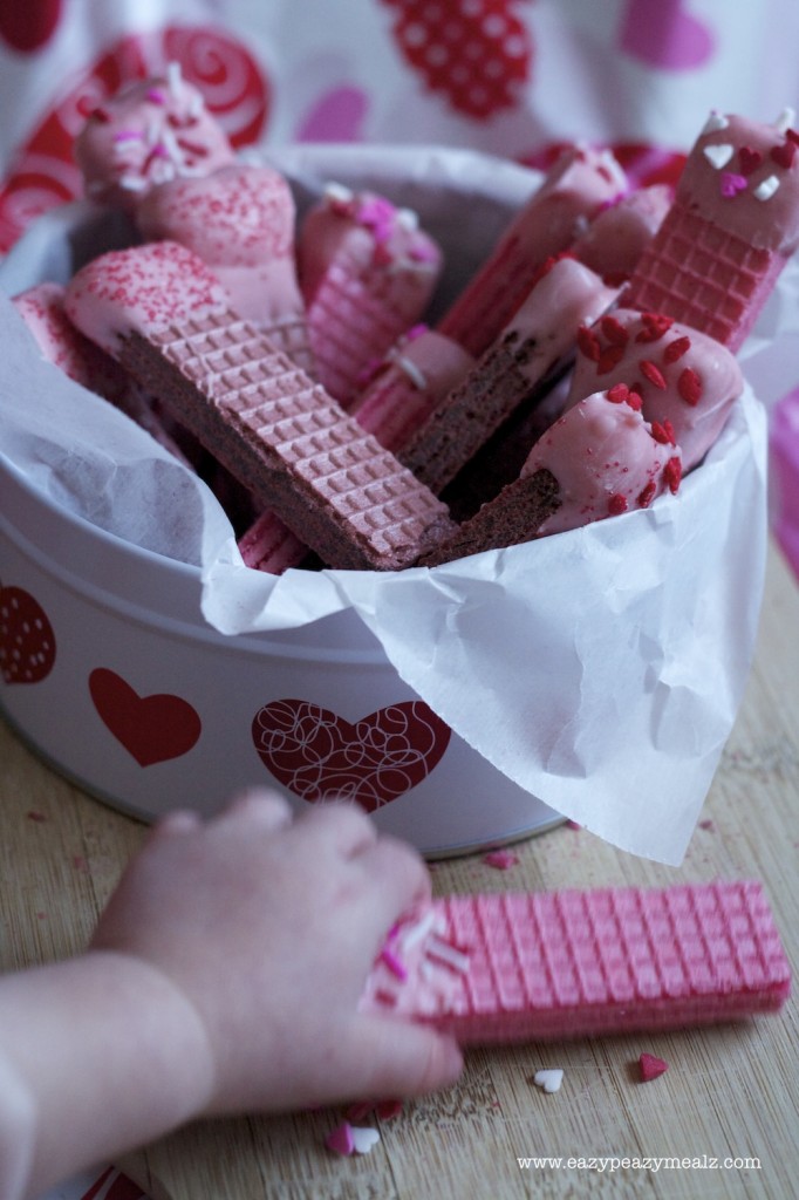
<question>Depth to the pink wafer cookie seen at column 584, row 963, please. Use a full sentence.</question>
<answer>In camera coordinates, the pink wafer cookie seen at column 584, row 963 has a depth of 349 mm.</answer>
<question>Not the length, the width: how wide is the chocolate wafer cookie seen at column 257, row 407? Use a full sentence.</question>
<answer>The span of the chocolate wafer cookie seen at column 257, row 407 from edge to edge is 22 mm.</answer>
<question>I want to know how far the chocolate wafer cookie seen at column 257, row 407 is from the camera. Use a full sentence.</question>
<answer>The chocolate wafer cookie seen at column 257, row 407 is at a depth of 382 mm.</answer>
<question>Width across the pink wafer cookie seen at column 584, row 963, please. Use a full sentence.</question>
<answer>The breadth of the pink wafer cookie seen at column 584, row 963 is about 25 mm.</answer>
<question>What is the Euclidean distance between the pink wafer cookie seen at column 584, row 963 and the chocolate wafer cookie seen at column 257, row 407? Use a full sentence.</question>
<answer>From the pink wafer cookie seen at column 584, row 963 to the chocolate wafer cookie seen at column 257, row 407 it is 117 mm.</answer>
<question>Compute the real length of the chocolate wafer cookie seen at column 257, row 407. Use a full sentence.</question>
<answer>The overall length of the chocolate wafer cookie seen at column 257, row 407 works out to 81 mm.</answer>
